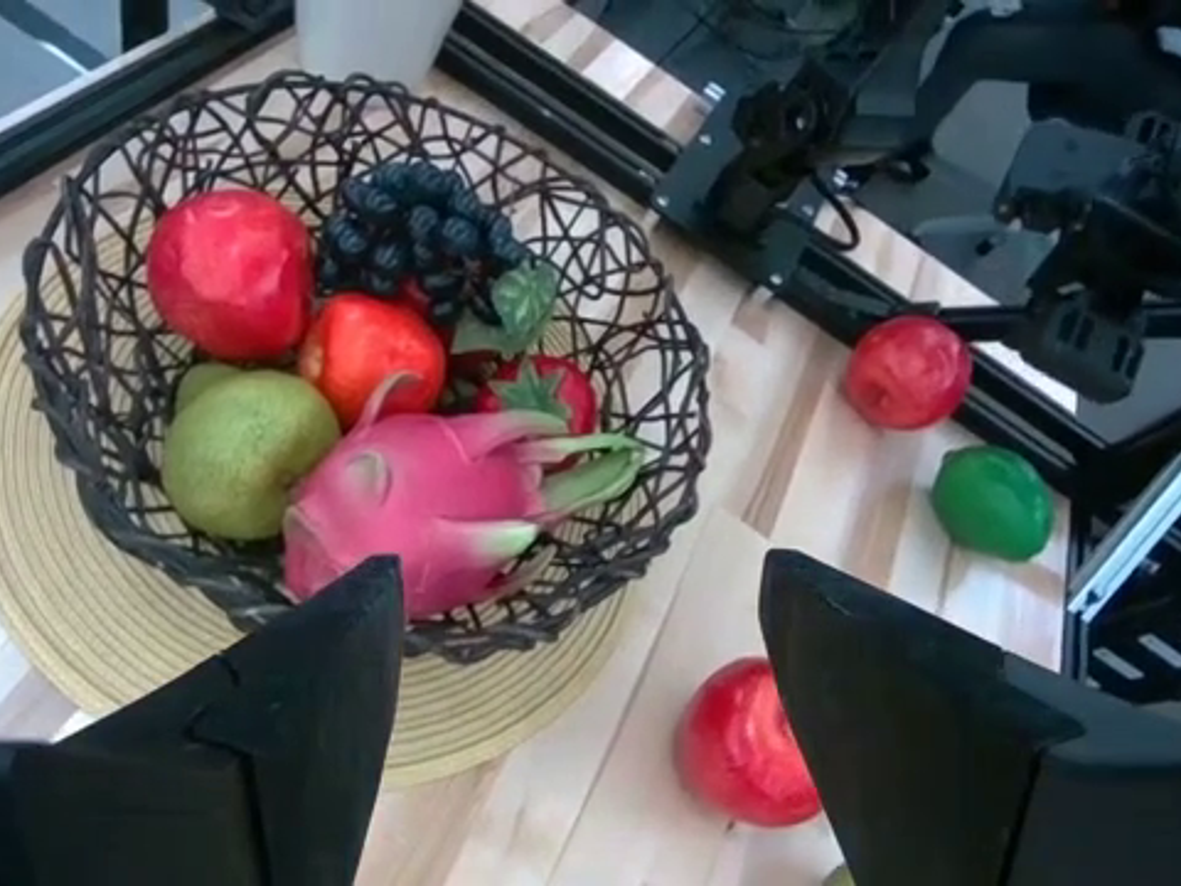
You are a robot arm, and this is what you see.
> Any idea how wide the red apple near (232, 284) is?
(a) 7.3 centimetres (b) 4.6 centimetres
a
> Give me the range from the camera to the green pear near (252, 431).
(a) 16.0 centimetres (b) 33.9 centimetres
b
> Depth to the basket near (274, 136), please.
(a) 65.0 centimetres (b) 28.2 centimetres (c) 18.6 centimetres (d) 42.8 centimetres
d
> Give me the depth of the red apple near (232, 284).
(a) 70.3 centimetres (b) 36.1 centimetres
b
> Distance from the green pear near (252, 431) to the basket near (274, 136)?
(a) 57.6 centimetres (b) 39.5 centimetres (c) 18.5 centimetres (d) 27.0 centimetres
c
